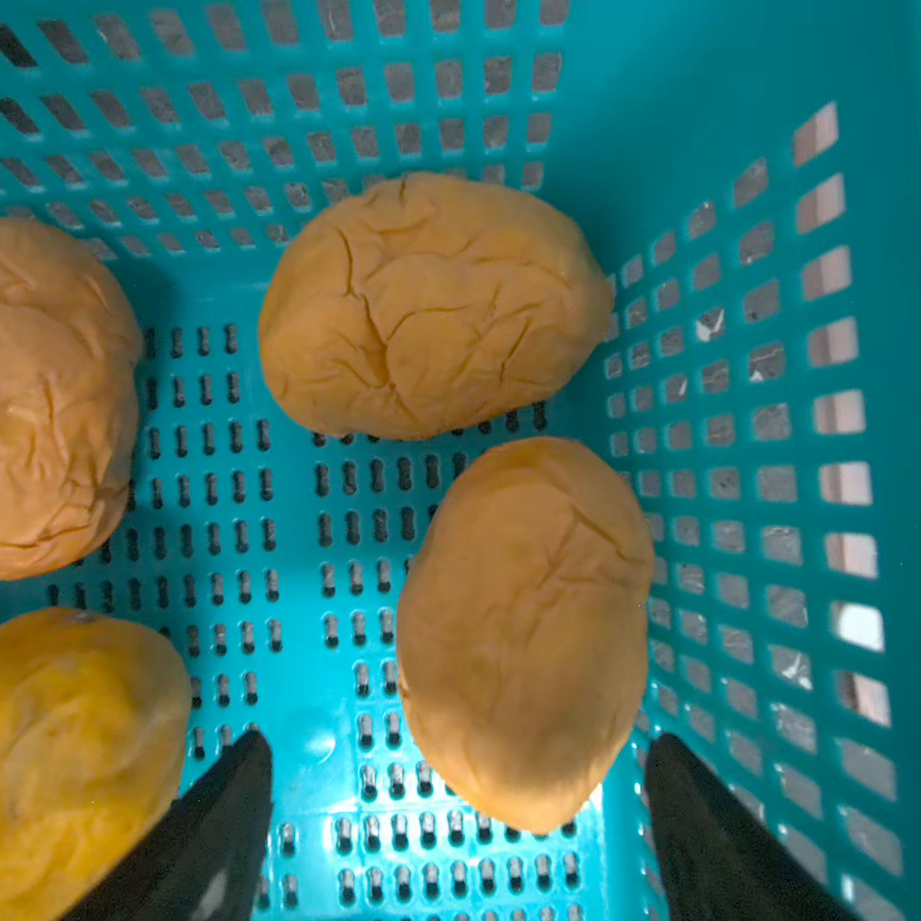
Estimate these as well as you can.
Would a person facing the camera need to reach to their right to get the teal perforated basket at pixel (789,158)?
no
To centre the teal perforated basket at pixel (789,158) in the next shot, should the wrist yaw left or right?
right
